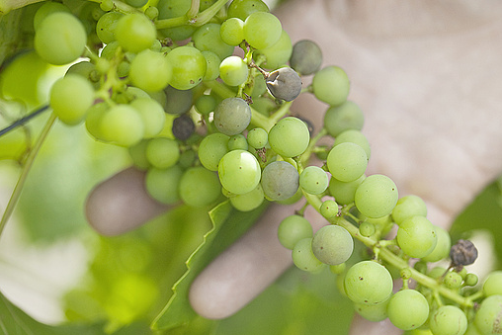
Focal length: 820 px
Operator: Straight-line distance, the green grape @ column 60, row 39 to the green leaf @ column 202, row 258?
a) 9.0 centimetres b) 2.1 centimetres c) 4.3 centimetres
Robot: a) 9.0 centimetres
Operator: What's the actual width across the green grape @ column 60, row 39?
Robot: 1.3 centimetres
